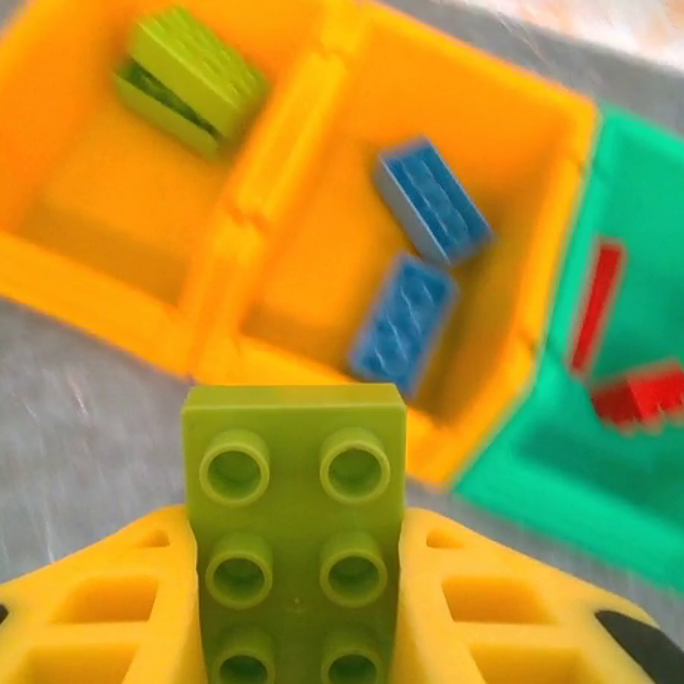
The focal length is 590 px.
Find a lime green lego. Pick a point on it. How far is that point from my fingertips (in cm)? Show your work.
Where the fingertips would meet: at (297, 545), depth ~ 9.4 cm
Lime green lego: at (295, 521), depth ~ 8.0 cm
Forward = object depth - fingertip depth = 8.0 - 9.4 = -1.4 cm
Right of the fingertips ~ -0.1 cm
Down from the fingertips ~ -0.8 cm
Straight-line distance = sqrt(forward**2 + right**2 + down**2) = sqrt((-1.4)**2 + (-0.1)**2 + (-0.8)**2) = 1.6 cm
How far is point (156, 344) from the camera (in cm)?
24.6
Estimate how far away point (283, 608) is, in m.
0.083
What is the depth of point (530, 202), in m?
0.267
